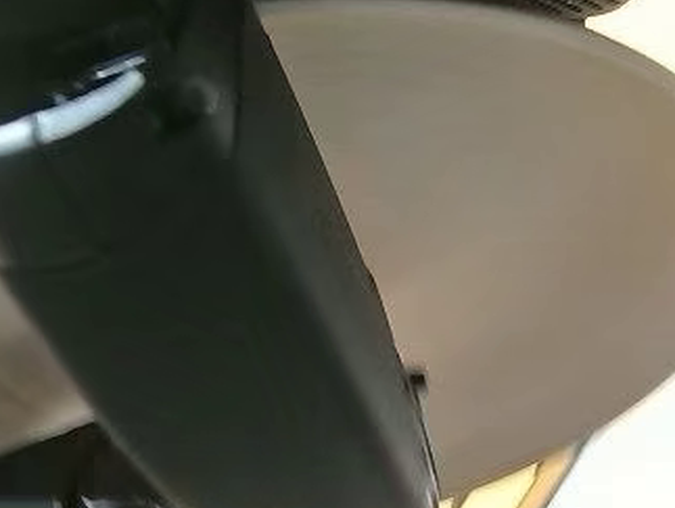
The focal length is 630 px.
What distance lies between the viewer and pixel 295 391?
68 millimetres

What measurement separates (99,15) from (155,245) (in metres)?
0.019

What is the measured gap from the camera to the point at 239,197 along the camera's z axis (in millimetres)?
55

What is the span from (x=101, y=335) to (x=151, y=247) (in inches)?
0.43

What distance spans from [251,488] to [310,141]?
42 mm

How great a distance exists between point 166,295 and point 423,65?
51 millimetres

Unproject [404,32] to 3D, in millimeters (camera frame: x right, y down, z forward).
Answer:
(9, -28, 82)

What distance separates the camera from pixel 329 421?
2.80 inches

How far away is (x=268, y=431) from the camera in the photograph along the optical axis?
0.071 meters

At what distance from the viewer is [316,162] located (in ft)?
0.226

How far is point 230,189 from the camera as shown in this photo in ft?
0.179

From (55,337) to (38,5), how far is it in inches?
1.13

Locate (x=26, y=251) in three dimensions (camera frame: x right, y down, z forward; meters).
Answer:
(-0.026, 0.000, 0.056)

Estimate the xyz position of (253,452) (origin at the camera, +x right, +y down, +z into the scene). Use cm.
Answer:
(-1.0, 2.3, 7.2)

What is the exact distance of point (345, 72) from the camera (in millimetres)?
89

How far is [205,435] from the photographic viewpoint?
7.0cm

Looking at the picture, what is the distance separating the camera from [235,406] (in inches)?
2.66
